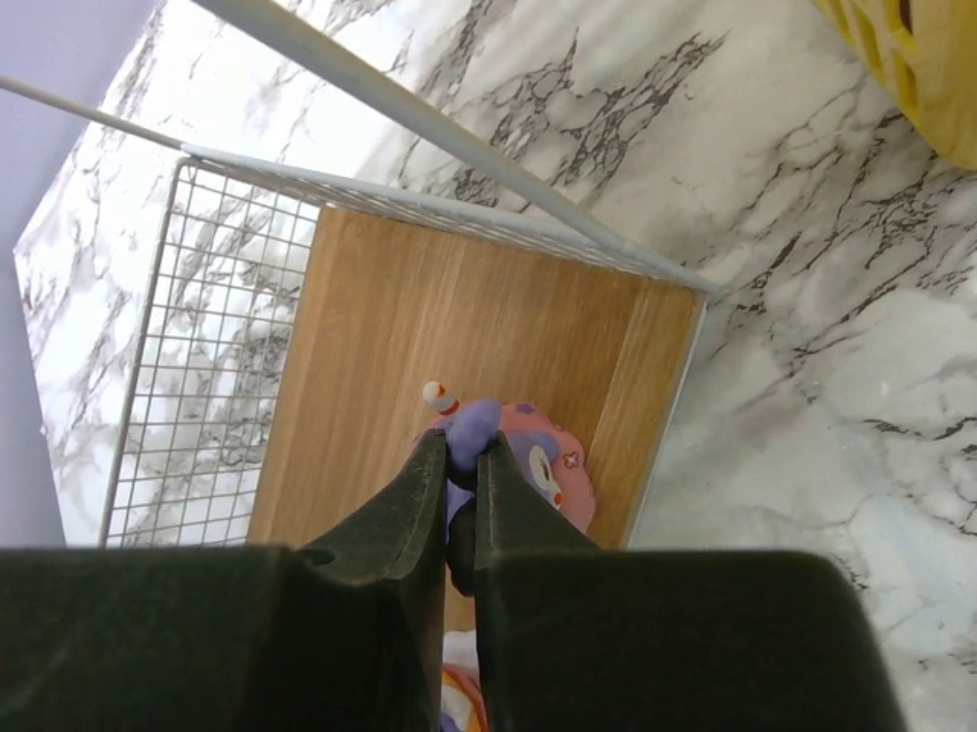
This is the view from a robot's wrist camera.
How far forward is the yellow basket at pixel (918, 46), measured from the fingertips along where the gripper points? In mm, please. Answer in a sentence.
In the pointing direction, the distance still to close between the jaws and the yellow basket at pixel (918, 46) is 32 mm.
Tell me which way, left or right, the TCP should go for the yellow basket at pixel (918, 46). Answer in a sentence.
Relative to the end effector, the yellow basket at pixel (918, 46) falls on the right.
